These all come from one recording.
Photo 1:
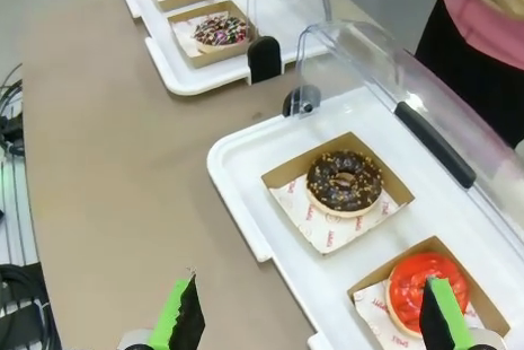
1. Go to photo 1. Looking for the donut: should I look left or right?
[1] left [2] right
2
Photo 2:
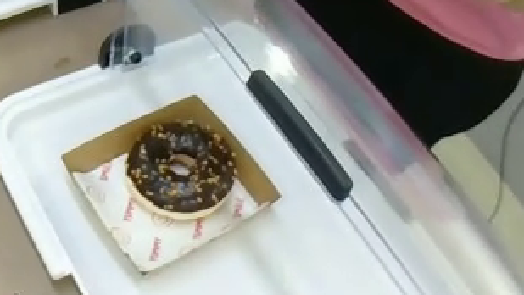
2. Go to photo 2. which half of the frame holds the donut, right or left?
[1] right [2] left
2
